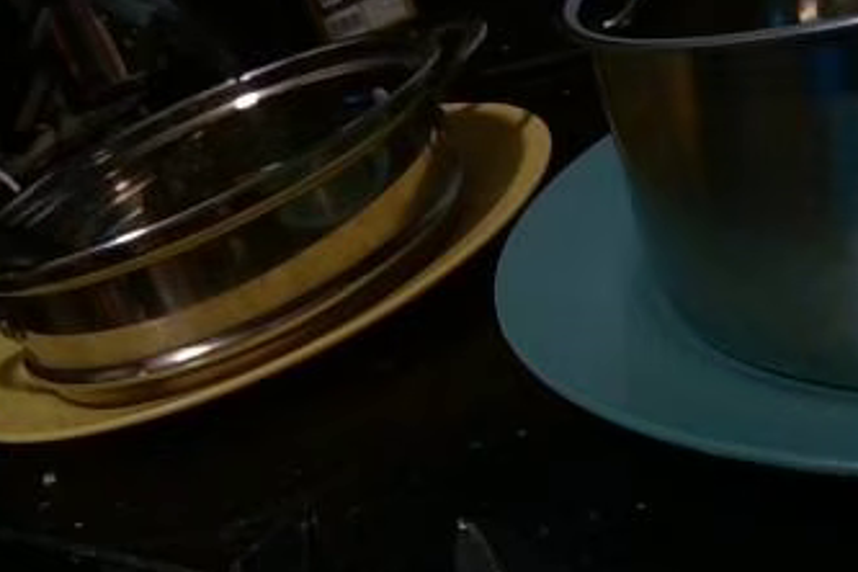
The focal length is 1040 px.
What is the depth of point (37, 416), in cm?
30.3
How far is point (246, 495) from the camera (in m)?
0.245
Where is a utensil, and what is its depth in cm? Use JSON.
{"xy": [269, 202], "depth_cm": 26.9}
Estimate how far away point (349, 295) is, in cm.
27.9
